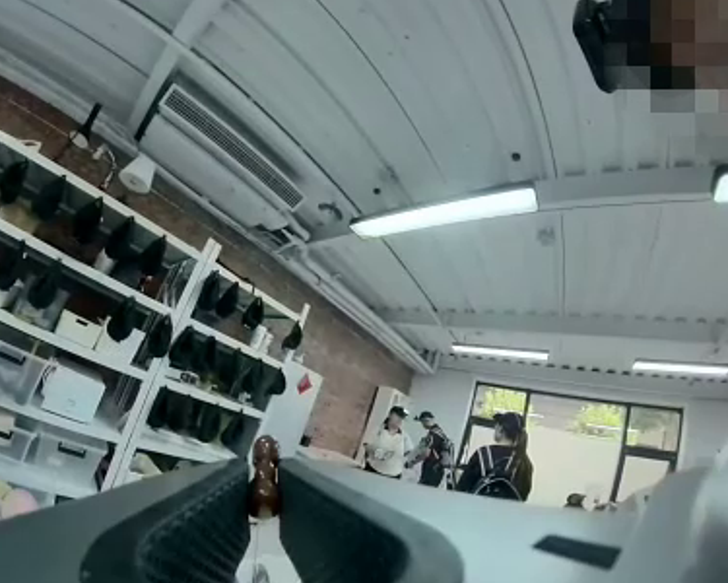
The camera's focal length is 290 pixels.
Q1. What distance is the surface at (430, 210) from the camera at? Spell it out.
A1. Two hundred six centimetres

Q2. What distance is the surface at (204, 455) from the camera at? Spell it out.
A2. One hundred eighty-three centimetres

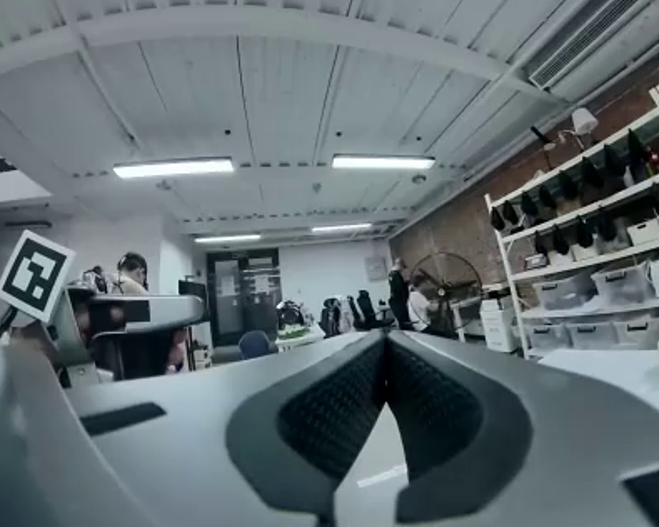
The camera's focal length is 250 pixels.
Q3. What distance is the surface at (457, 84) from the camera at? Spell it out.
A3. One hundred ninety-six centimetres

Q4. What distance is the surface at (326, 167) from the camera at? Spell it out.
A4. Three hundred sixty centimetres

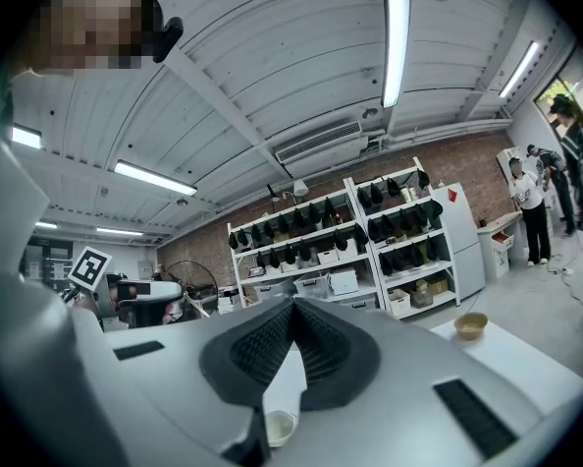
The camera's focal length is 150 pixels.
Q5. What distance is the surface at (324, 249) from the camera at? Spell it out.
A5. Two hundred fifty-eight centimetres

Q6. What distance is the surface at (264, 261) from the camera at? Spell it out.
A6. Two hundred forty-four centimetres

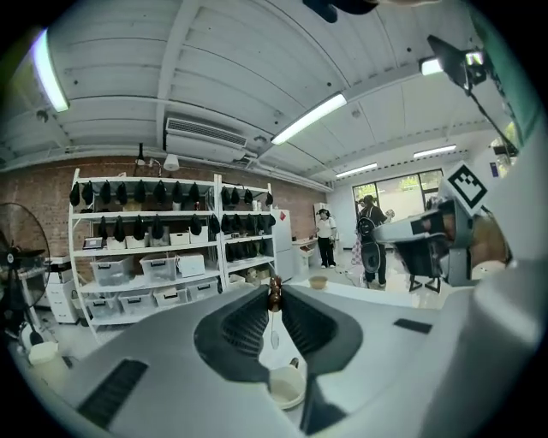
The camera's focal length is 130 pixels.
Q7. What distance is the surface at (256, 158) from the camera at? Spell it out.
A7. Two hundred ninety-four centimetres

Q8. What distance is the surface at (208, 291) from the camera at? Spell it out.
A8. One hundred seventy-four centimetres

